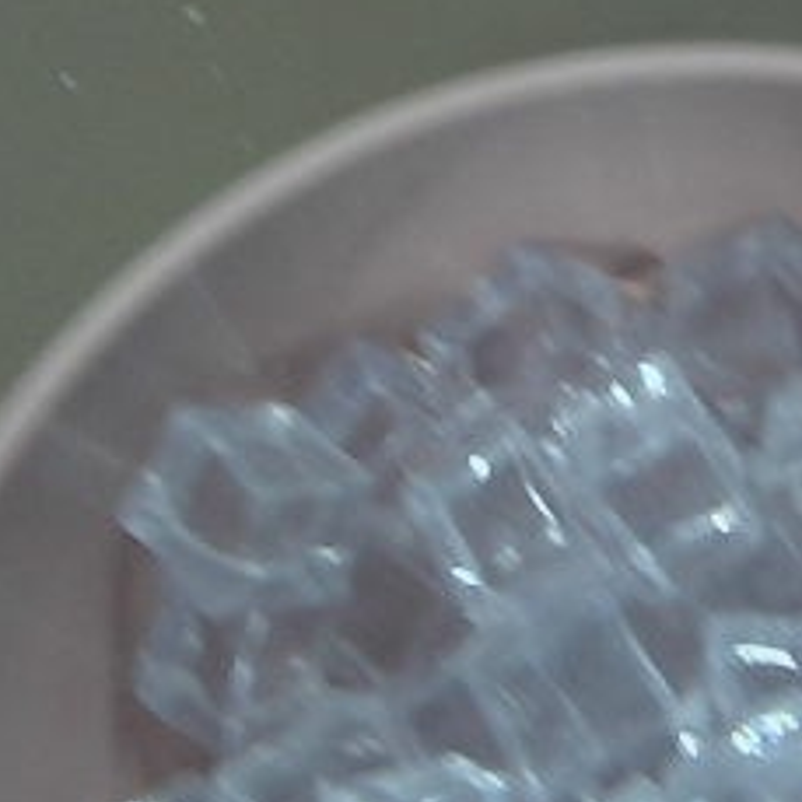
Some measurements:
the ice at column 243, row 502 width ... 29 mm
